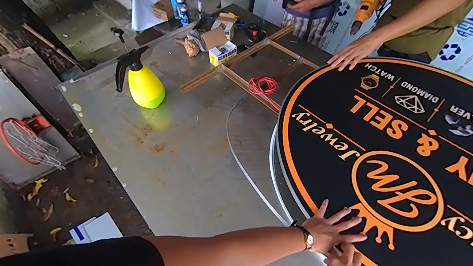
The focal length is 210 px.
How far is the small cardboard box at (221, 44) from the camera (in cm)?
114.7
